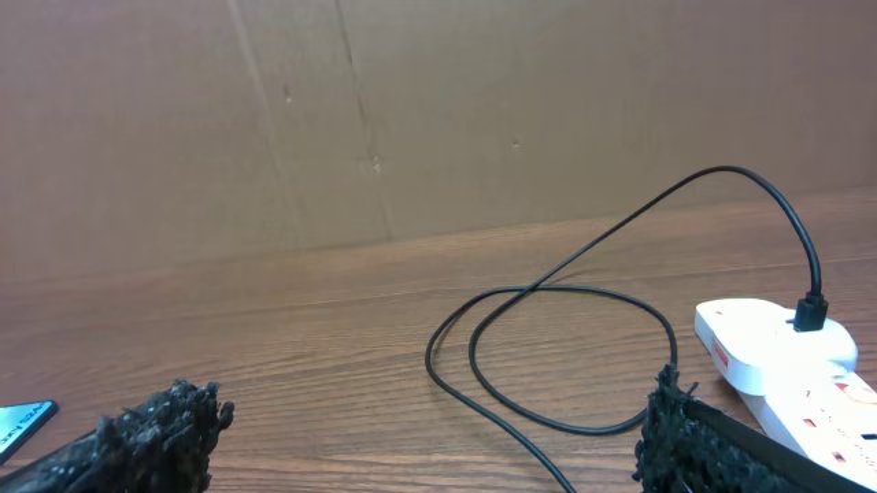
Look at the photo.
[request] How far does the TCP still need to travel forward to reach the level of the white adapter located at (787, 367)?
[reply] 0.140 m
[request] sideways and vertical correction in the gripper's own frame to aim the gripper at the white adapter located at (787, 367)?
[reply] 0.211 m to the right; 0.106 m down
